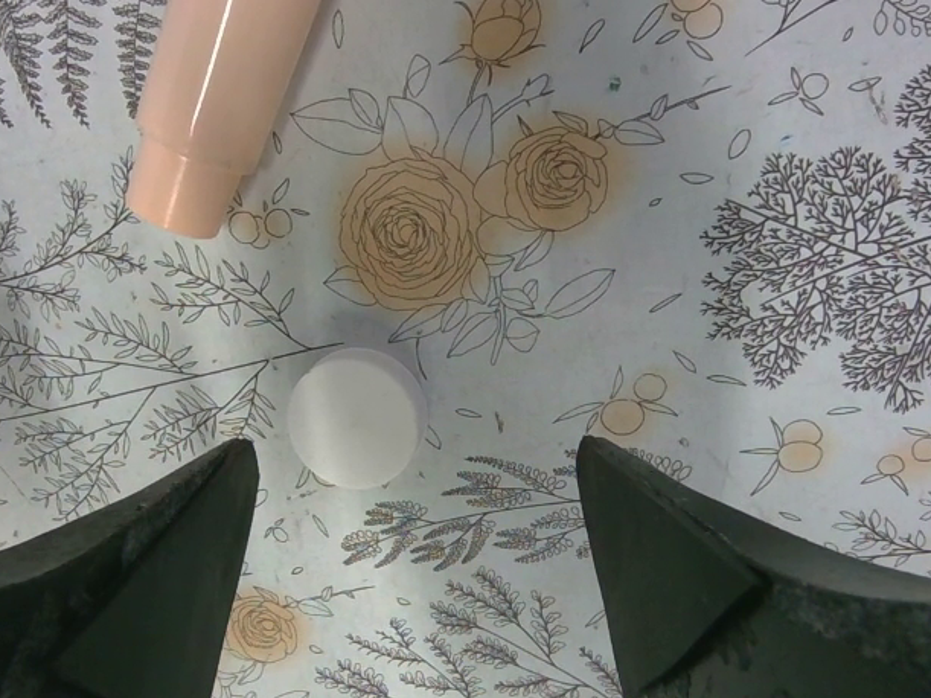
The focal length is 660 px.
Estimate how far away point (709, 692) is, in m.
0.082
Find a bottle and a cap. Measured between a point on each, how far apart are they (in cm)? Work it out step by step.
Bottle: pixel (230, 41), depth ≈ 14.8 cm
Cap: pixel (182, 189), depth ≈ 16.2 cm
Offset in the image plane ≈ 3.4 cm
Depth offset = 16.2 − 14.8 = 1.4 cm
Distance = √(offset in the image plane² + depth offset²) = √(3.4² + 1.4²) = 3.7 cm
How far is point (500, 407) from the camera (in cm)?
18.8
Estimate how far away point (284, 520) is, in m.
0.210
